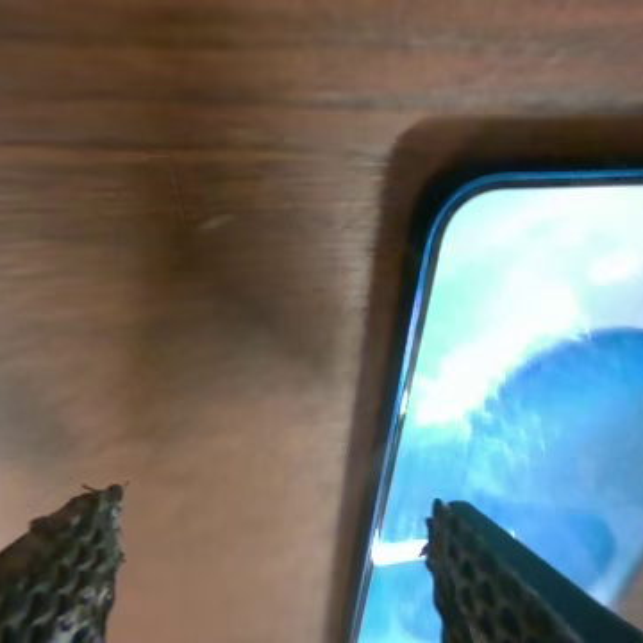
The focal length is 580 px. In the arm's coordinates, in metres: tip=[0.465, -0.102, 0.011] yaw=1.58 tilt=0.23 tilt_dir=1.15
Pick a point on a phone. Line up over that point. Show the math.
Phone: pixel (615, 286)
Spot straight below the gripper: (264, 467)
Error right in the picture ~ 0.056 m
Error up in the picture ~ 0.035 m
Picture right, in the arm's axes = (cos(yaw), sin(yaw)) = (cos(1.58), sin(1.58)) = (-0.009, 1.000)
Picture up, in the arm's axes = (-sin(yaw), cos(yaw)) = (-1.000, -0.009)
Move = error right * picture right + error up * picture up = 0.056 * (-0.009, 1.000) + 0.035 * (-1.000, -0.009) = (-0.036, 0.056) m
New position = tip + move = (0.465, -0.102) + (-0.036, 0.056) = (0.429, -0.046) m
Distance to move = sqrt((-0.036)**2 + 0.056**2) = 0.067 m
Lined up to begin with (within 0.02 m)? 0.067 >= 0.02, so no
